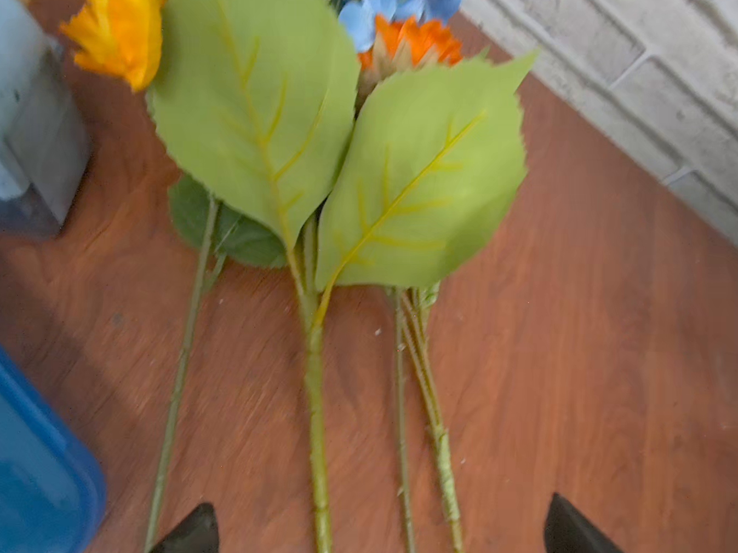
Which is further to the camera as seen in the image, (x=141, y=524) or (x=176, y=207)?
(x=176, y=207)

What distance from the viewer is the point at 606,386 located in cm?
28.6

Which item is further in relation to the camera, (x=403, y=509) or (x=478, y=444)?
(x=478, y=444)

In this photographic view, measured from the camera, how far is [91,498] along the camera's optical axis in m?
0.14

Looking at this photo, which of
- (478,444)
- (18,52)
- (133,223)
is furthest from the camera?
(478,444)

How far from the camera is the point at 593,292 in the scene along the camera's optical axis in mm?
319

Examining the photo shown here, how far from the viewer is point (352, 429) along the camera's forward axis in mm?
206

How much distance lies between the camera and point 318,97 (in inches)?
7.54

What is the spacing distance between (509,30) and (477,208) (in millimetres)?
321

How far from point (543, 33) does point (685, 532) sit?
44.7 centimetres

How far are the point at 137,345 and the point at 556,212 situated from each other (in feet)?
1.11

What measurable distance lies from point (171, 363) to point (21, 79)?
120 mm

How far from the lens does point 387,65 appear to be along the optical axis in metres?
0.23

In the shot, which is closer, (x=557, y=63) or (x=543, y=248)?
(x=543, y=248)

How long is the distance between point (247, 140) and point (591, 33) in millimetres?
378

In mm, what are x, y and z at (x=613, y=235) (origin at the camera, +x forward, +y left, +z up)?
(359, -243, 36)

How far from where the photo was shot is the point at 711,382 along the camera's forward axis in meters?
0.34

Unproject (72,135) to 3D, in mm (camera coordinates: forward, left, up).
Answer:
(187, 140, 62)

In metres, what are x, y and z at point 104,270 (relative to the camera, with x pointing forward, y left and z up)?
(0.194, 0.134, 0.002)

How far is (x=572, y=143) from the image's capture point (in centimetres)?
38.5

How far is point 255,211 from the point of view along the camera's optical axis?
0.643 ft

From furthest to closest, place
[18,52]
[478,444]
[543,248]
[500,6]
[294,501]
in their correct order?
[500,6] > [543,248] > [478,444] > [294,501] > [18,52]

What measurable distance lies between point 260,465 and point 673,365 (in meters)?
0.37
